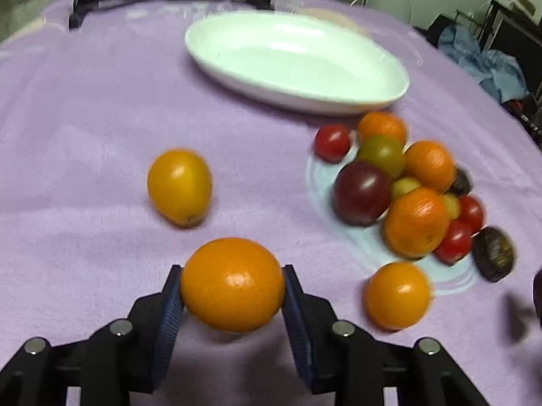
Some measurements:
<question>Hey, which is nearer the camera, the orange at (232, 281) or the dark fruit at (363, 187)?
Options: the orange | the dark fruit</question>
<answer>the orange</answer>
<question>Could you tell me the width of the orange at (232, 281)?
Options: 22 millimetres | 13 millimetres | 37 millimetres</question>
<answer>37 millimetres</answer>
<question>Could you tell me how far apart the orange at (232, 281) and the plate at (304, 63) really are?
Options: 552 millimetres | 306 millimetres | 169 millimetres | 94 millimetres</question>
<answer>306 millimetres</answer>
